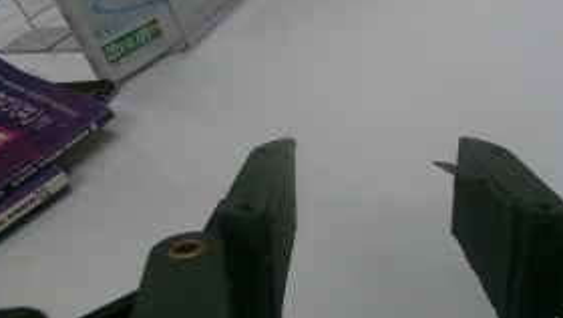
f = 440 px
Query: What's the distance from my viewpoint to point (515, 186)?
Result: About 7.3 cm
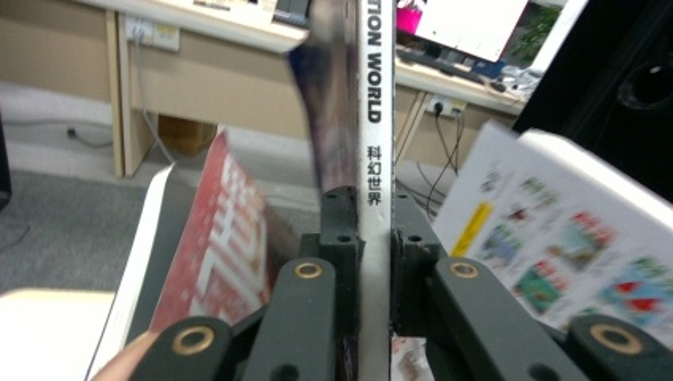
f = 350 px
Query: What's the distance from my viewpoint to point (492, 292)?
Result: About 6.5 cm
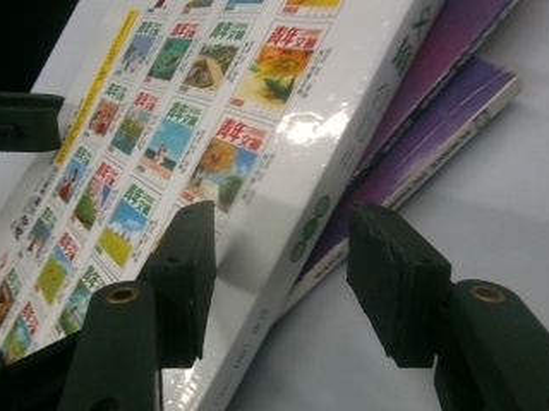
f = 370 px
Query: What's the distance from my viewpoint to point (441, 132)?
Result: About 11.1 cm
